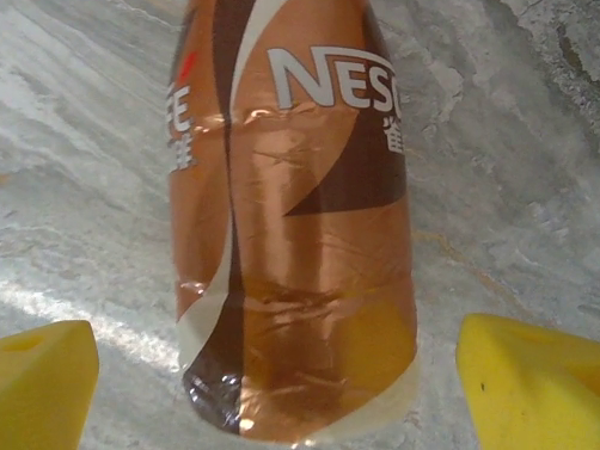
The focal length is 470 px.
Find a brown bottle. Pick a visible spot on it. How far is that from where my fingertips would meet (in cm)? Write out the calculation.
Where the fingertips would meet: pixel (277, 340), depth ~ 9.3 cm
Brown bottle: pixel (288, 201), depth ~ 8.7 cm
Forward = object depth - fingertip depth = 8.7 - 9.3 = -0.6 cm
Right of the fingertips ~ 0.2 cm
Down from the fingertips ~ -2.9 cm
Distance = sqrt(forward**2 + right**2 + down**2) = sqrt((-0.6)**2 + 0.2**2 + (-2.9)**2) = 3.0 cm
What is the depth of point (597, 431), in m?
0.056
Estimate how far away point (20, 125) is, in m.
0.148
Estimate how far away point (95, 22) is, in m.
0.146
